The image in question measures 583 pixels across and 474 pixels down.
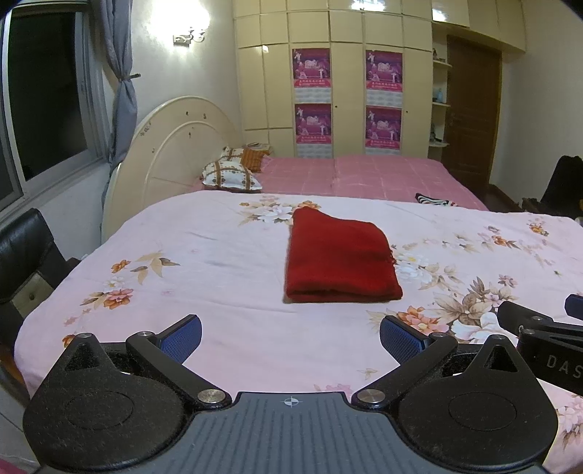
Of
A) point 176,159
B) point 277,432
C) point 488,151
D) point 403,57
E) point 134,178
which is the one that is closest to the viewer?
point 277,432

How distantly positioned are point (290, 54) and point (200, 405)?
3035 mm

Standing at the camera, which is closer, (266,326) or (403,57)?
(266,326)

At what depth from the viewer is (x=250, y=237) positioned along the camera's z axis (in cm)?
70.2

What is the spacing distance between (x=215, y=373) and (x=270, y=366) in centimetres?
8.5

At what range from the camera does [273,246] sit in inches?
26.32

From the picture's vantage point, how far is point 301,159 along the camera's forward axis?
2396mm

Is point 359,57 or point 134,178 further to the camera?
point 359,57

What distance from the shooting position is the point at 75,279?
21.65 inches

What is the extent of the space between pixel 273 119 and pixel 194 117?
3.972 ft

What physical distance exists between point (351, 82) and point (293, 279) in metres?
2.652

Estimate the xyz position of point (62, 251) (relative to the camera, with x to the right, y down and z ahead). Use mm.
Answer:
(-1003, 6, 869)

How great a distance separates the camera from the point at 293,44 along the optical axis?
221.3cm

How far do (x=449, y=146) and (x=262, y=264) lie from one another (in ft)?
11.126

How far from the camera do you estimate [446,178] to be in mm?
1766

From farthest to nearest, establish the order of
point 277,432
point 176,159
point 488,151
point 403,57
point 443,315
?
point 488,151
point 403,57
point 176,159
point 443,315
point 277,432

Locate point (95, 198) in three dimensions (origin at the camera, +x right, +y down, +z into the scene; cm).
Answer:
(-96.3, -25.4, 105.4)

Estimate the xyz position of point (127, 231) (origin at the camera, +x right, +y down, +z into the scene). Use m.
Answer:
(-0.519, -0.059, 0.742)

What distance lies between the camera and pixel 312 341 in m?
0.423

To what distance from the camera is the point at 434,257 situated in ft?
1.964

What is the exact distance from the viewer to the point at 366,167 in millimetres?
1900

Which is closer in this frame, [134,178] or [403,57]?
[134,178]

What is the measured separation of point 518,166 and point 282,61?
3093 mm
